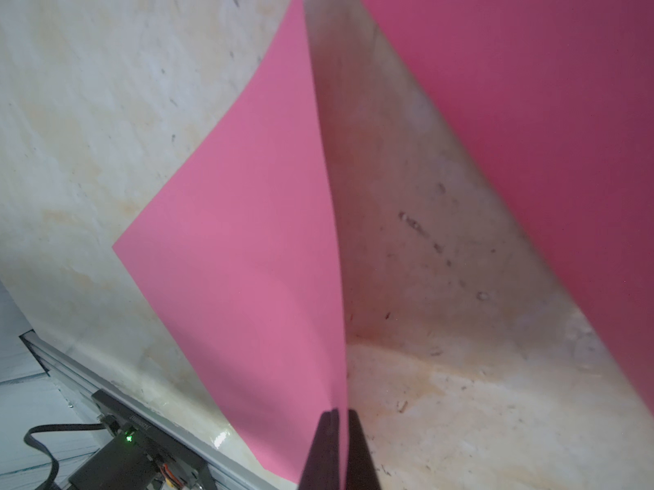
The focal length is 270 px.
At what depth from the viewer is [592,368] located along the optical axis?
0.230 feet

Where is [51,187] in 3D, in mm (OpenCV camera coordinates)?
(-182, -35, 194)

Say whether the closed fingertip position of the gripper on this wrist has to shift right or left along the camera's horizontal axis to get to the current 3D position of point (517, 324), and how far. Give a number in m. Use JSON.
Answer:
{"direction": "right", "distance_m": 0.050}

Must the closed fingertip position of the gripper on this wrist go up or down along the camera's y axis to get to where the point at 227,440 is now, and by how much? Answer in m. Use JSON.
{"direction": "down", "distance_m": 0.101}

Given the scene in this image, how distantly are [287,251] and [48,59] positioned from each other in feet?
0.47

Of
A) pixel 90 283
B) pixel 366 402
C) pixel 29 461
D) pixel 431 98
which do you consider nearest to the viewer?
pixel 431 98

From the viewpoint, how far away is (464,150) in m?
0.07

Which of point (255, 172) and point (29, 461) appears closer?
point (255, 172)

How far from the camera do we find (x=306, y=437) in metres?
0.16

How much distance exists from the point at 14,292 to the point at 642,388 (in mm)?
605

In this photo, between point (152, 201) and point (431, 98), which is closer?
point (431, 98)

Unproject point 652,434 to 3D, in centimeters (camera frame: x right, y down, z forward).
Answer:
(9.0, 4.9, 6.8)

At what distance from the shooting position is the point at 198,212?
12.4cm

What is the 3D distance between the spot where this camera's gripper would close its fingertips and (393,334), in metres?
0.03

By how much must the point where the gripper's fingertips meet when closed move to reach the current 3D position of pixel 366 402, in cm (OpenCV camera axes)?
(1.3, 1.2, 3.0)

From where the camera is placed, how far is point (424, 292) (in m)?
0.09

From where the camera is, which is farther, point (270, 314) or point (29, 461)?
point (29, 461)

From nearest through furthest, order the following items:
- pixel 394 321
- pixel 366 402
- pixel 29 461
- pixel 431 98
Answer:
pixel 431 98 < pixel 394 321 < pixel 366 402 < pixel 29 461

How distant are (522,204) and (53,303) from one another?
438mm

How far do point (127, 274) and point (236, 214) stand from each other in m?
0.13

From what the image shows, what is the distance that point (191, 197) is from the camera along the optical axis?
123 millimetres

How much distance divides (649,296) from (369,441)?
0.12 m

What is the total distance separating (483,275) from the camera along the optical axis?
0.07m

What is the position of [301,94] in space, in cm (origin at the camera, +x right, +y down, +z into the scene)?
(-0.7, -3.9, 8.0)

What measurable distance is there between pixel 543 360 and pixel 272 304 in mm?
99

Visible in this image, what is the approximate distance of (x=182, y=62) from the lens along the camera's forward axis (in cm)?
10.0

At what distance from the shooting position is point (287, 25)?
0.07 metres
